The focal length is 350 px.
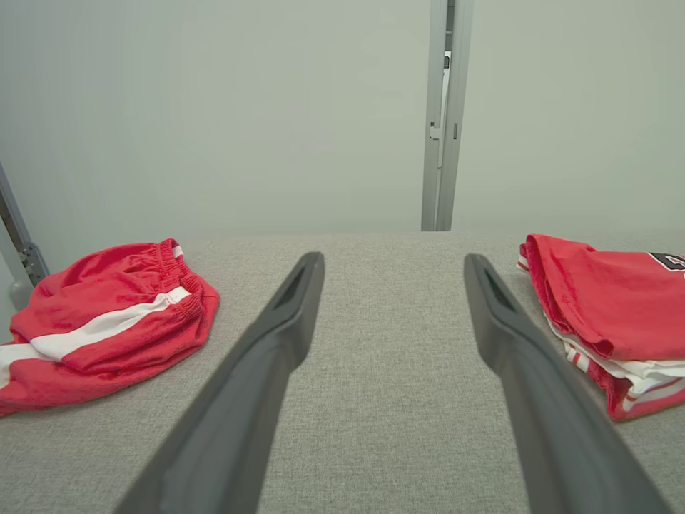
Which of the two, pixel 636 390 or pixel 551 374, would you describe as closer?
pixel 551 374

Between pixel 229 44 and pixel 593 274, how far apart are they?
0.762 meters

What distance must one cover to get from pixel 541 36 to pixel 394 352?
28.98 inches

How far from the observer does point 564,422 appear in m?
0.058

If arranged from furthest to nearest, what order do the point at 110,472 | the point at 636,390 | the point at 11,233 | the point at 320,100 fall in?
the point at 11,233 > the point at 320,100 > the point at 110,472 > the point at 636,390

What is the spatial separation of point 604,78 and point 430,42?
39.3 cm

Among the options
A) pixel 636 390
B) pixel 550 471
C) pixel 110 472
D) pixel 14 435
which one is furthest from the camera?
pixel 14 435

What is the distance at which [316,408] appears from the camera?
0.864ft

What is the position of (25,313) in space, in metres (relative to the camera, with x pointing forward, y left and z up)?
(0.340, 0.291, -0.052)

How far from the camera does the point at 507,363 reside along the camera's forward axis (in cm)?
7.6

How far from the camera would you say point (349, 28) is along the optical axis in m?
0.675

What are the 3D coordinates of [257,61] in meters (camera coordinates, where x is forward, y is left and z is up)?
(0.717, 0.173, 0.405)

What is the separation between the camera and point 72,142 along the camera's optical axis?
0.822 m

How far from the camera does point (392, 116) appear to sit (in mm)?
746

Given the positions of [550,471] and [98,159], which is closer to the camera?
[550,471]

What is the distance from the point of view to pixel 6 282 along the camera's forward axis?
0.715 meters

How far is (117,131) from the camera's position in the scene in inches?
31.66

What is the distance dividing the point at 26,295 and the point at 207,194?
0.405 meters

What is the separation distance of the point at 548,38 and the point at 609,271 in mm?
604

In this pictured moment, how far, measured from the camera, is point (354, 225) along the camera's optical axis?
2.869 ft

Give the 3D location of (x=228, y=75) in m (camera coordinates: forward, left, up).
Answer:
(0.733, 0.236, 0.381)

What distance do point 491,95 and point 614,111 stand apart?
0.956ft

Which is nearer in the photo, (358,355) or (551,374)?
(551,374)
